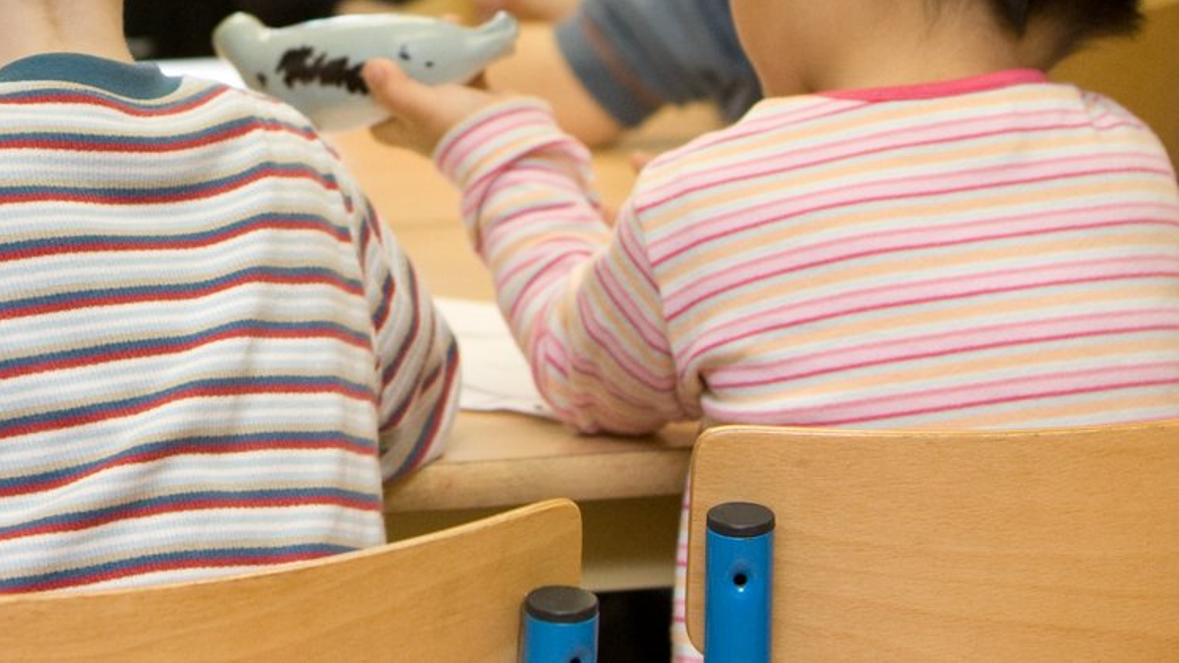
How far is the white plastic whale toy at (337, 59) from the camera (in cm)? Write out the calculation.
Edges: (214, 47), (514, 47)
Real span ≈ 12.4 cm
Span in the image = 514 - 214 = 300 px
Focal length ≈ 7260 px
Distance from the camera = focal length × real span / span in the image = 7260 × 12.4 / 300 = 300.1 cm
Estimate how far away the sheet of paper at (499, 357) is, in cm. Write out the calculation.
Edges: (435, 298), (549, 416)
Real span ≈ 6.7 cm
Span in the image = √((549 - 435)² + (416 - 298)²) = 164 px
Distance from the camera = focal length × real span / span in the image = 7260 × 6.7 / 164 = 296.6 cm
